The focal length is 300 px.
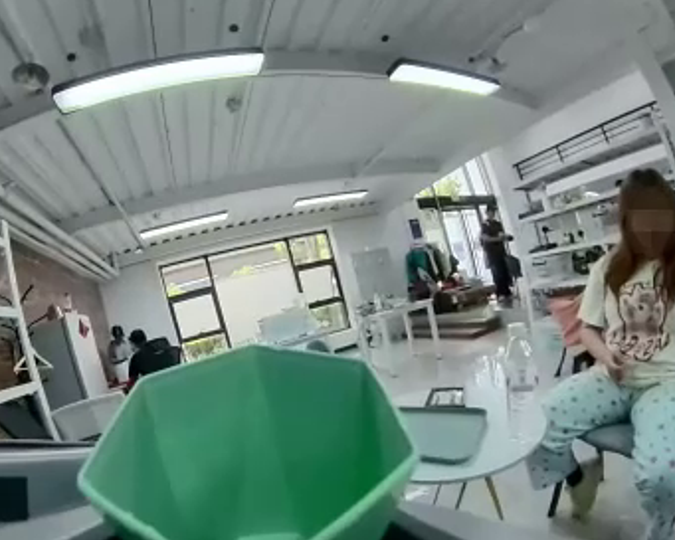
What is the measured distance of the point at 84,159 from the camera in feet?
6.774

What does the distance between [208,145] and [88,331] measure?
7.001ft

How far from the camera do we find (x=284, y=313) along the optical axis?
260.9 centimetres

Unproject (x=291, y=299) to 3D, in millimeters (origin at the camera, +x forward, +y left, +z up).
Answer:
(5075, 757, -490)

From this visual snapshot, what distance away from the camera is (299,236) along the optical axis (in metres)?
5.267

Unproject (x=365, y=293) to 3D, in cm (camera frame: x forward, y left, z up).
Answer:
(550.8, -50.1, -41.5)

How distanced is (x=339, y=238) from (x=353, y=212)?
57.1 centimetres

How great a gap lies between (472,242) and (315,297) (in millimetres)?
3382

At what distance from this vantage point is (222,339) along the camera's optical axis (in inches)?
177.22

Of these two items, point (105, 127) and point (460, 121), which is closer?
point (105, 127)

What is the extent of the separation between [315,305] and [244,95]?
3.505 meters

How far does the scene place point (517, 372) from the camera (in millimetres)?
515

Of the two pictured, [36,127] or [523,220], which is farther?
[523,220]

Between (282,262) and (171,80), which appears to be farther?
(282,262)

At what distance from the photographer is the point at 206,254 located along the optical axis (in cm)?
464.2

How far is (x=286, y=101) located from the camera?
8.730 feet

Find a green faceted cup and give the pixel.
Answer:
[246, 453]

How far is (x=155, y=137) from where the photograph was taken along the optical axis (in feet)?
7.693
